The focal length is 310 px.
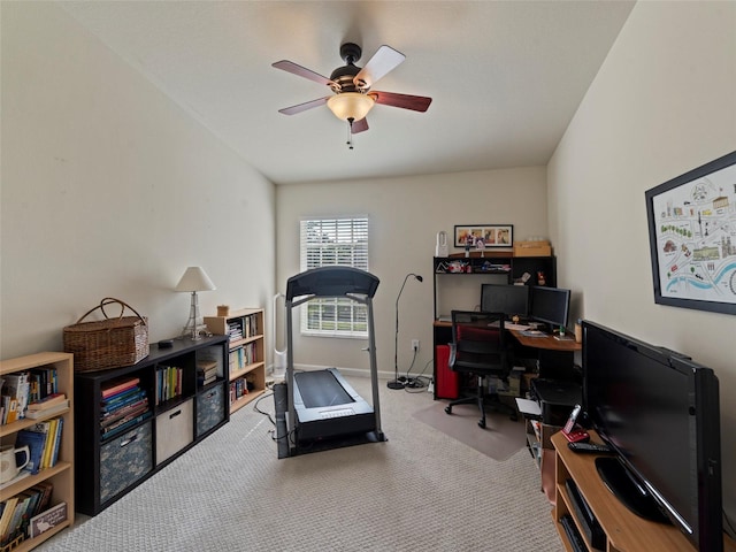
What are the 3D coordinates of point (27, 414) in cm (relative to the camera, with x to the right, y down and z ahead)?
(-172, 70, 155)

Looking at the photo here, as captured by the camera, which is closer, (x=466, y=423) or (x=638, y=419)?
(x=638, y=419)

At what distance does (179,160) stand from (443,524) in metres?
3.42

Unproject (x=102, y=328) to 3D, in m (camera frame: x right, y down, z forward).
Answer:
(-1.61, 0.32, 1.87)

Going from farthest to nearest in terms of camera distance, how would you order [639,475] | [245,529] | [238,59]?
[238,59] → [245,529] → [639,475]

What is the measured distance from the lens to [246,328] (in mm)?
3488

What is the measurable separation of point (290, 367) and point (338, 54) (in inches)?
94.6

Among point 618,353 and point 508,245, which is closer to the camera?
point 618,353

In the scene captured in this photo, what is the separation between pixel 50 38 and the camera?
1.81 metres

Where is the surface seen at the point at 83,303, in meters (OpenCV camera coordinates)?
(-1.86, 0.18, 2.01)

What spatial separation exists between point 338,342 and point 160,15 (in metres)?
3.67

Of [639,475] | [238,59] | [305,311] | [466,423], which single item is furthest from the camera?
[305,311]

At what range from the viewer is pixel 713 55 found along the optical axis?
3.71 feet

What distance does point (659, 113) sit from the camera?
1.46 m

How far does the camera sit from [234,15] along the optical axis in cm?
175

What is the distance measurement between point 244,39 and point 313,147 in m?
1.48

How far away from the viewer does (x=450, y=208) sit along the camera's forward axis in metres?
4.06

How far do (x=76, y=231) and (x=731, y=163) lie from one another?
3242mm

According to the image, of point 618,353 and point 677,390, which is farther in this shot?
point 618,353

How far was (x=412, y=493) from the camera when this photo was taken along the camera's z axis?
6.40ft

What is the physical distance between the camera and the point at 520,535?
164 centimetres

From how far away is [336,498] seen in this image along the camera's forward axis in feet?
6.28

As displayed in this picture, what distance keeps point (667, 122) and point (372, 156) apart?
2664 millimetres
